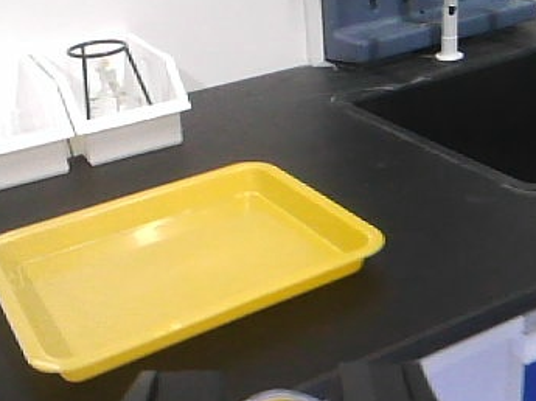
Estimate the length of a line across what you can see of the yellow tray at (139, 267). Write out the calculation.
Actual size ≈ 33.3 cm
Opposite edges: (9, 320), (322, 195)
Size in pixels = √((322 - 9)² + (320 - 195)²) = 337 px
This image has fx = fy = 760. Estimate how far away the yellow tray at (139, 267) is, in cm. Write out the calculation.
Depth = focal length × actual size / size in pixels = 760 × 33.3 / 337 = 75.1 cm
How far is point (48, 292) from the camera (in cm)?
73.8
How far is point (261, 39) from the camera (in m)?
1.30
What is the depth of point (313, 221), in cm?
80.0
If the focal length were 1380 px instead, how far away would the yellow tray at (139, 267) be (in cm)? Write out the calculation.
Depth = focal length × actual size / size in pixels = 1380 × 33.3 / 337 = 136.4 cm
